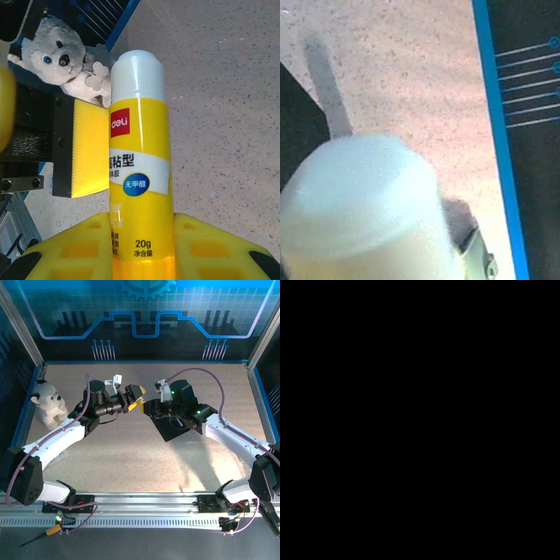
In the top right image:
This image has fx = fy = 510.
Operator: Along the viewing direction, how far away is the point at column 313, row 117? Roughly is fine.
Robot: roughly 16 inches
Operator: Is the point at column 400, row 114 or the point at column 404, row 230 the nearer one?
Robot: the point at column 404, row 230
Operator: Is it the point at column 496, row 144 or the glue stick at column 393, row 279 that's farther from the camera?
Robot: the point at column 496, row 144
